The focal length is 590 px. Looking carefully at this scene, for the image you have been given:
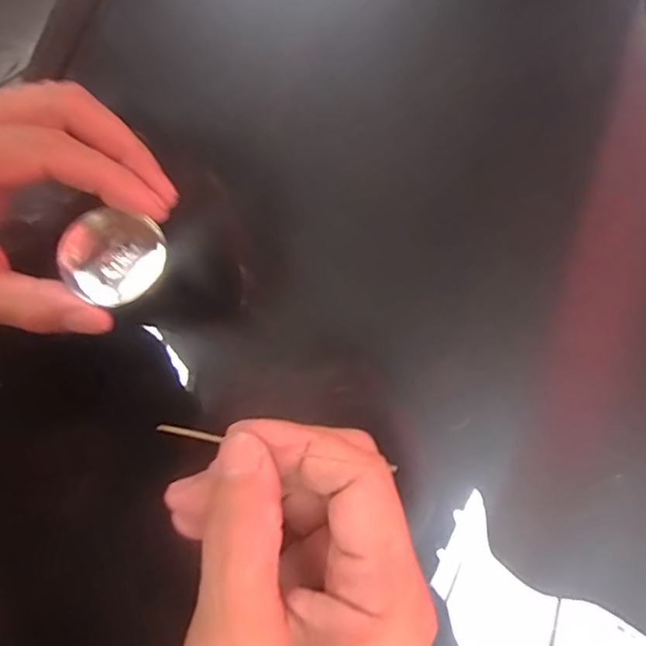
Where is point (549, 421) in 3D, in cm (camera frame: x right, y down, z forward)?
(102.6, 44.7, 266.2)

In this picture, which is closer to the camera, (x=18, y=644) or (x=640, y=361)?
(x=18, y=644)

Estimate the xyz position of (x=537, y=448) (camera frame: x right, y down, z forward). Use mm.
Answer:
(956, 560, 2615)

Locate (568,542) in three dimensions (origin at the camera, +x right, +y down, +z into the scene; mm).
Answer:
(985, 882, 2362)

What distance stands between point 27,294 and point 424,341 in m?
1.952

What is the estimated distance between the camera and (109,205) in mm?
226

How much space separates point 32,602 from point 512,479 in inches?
98.54

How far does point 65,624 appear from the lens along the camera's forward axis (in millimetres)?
419

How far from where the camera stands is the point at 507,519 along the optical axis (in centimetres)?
245.3

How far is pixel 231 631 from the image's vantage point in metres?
0.164

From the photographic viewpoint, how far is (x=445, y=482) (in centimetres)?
272.8

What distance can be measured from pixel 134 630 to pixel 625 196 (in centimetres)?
238.8

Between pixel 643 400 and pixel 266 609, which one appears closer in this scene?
pixel 266 609

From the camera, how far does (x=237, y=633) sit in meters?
0.164

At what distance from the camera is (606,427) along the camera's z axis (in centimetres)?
244.9

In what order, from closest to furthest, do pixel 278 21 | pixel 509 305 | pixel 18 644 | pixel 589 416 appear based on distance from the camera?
1. pixel 18 644
2. pixel 278 21
3. pixel 509 305
4. pixel 589 416

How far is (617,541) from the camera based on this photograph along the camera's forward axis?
7.478ft

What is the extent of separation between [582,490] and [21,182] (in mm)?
2597

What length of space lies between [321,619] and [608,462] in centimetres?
254.8

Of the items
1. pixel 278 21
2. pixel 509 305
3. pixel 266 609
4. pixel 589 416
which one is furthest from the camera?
pixel 589 416

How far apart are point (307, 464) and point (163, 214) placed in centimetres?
11.9

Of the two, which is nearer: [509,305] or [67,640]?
[67,640]

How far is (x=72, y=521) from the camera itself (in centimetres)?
41.8
